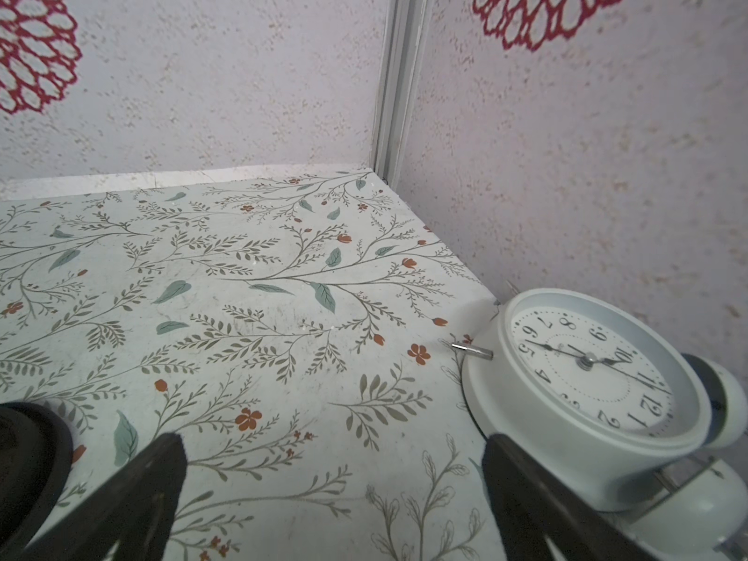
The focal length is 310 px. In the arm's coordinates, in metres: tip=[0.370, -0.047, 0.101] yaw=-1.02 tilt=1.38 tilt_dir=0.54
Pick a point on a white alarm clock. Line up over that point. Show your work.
White alarm clock: pixel (585, 386)
Going straight down, the gripper lands at: (329, 550)
Error right in the picture ≈ 0.141 m
Error up in the picture ≈ 0.060 m
Picture right, in the arm's axes = (cos(yaw), sin(yaw)) = (cos(-1.02), sin(-1.02)) = (0.523, -0.852)
Picture up, in the arm's axes = (-sin(yaw), cos(yaw)) = (0.852, 0.523)
Move = error right · picture right + error up · picture up = 0.141 · (0.523, -0.852) + 0.060 · (0.852, 0.523) = (0.125, -0.089) m
Goal = tip + move = (0.370, -0.047) + (0.125, -0.089) = (0.495, -0.136) m
Length of the move = √(0.125² + (-0.089)²) = 0.153 m
Lined up before moving (within 0.02 m)? 0.153 ≥ 0.02, so no
